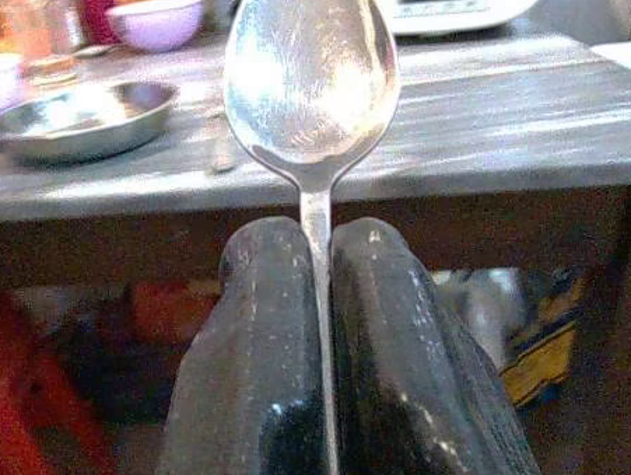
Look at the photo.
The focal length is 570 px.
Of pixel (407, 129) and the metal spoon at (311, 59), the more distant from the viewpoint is pixel (407, 129).
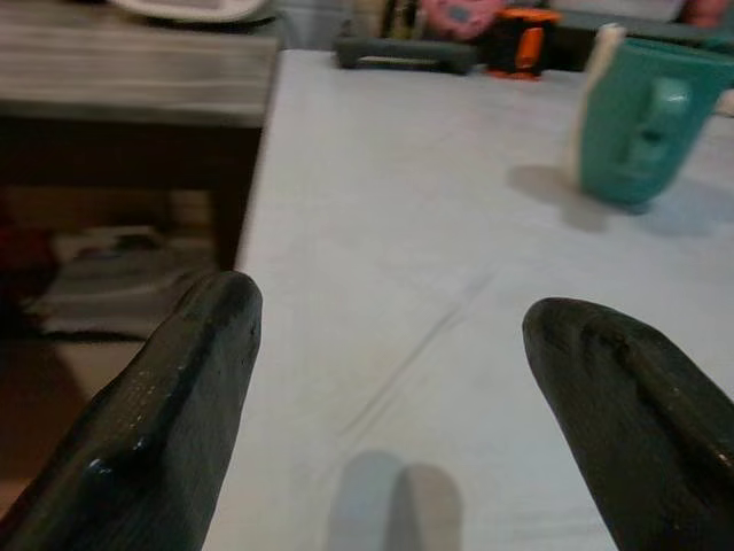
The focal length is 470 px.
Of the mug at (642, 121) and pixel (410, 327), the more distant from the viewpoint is the mug at (642, 121).
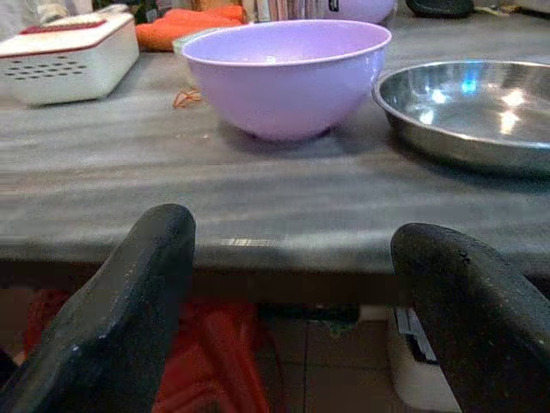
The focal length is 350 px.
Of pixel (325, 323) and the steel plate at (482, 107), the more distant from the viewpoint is pixel (325, 323).
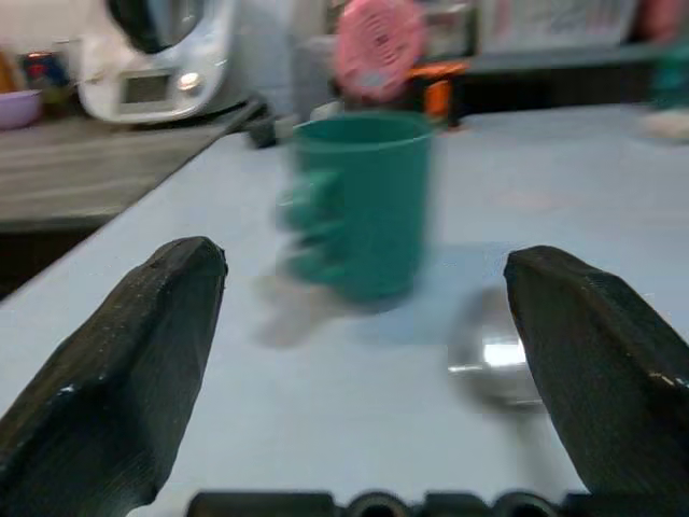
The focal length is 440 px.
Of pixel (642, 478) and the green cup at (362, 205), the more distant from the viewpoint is the green cup at (362, 205).
